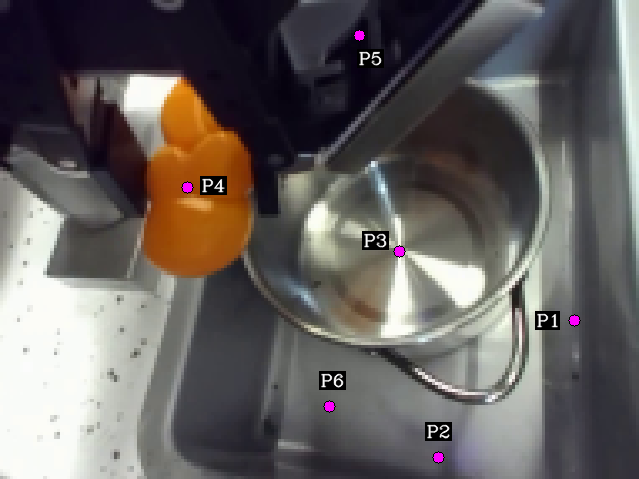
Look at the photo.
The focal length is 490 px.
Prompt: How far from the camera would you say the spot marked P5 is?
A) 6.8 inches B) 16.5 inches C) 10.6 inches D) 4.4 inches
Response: D

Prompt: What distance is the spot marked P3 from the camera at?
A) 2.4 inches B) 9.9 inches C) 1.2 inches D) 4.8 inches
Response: B

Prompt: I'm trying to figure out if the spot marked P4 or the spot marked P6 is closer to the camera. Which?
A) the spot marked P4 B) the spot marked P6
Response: A

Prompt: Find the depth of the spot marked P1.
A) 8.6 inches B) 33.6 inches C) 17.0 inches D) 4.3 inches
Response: A

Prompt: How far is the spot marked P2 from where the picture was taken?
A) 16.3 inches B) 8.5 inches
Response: B

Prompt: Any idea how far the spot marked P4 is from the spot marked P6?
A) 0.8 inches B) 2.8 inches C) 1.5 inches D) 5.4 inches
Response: D

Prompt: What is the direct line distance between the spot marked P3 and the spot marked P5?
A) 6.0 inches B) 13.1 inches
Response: A

